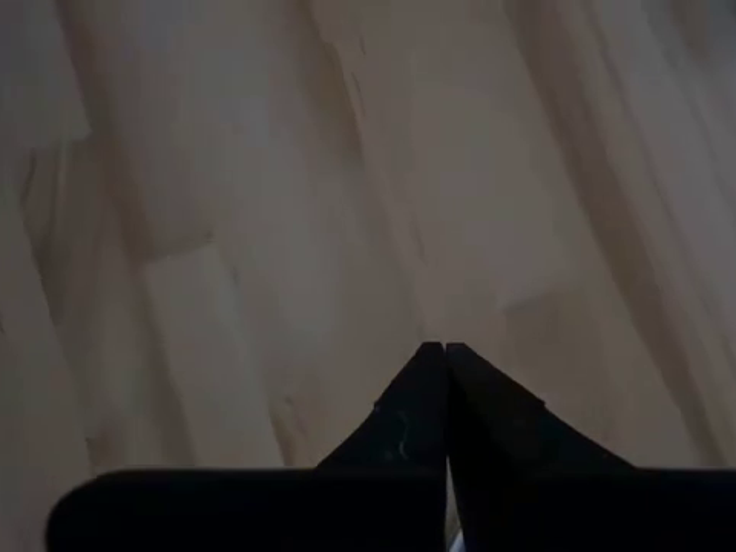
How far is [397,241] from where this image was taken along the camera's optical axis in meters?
0.279

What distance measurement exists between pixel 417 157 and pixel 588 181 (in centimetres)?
10.2

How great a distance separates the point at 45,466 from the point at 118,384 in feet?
0.177

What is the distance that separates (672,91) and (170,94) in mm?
299

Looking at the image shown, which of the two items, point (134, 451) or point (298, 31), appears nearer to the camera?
point (134, 451)

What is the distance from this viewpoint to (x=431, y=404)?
7.4 centimetres

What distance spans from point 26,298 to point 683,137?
1.263 feet

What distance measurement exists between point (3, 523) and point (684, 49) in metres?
0.466

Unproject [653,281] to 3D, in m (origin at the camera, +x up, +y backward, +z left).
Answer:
(-0.003, -0.279, -0.167)

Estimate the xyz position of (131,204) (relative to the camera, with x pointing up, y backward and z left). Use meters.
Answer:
(0.039, -0.278, 0.129)

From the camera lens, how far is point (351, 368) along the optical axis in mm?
269

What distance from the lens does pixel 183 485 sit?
0.035 m

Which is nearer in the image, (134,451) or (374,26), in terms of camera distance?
(134,451)

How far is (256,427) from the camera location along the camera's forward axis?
0.264 meters

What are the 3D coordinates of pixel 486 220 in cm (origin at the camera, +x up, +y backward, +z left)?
(3.2, -28.2, -6.8)

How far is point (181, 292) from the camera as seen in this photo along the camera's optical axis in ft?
0.894

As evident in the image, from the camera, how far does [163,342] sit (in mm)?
269

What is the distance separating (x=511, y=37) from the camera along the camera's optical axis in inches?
11.67

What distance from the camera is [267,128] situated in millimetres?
285

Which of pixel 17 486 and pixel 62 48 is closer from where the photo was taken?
pixel 17 486

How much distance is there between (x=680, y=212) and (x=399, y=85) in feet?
0.600
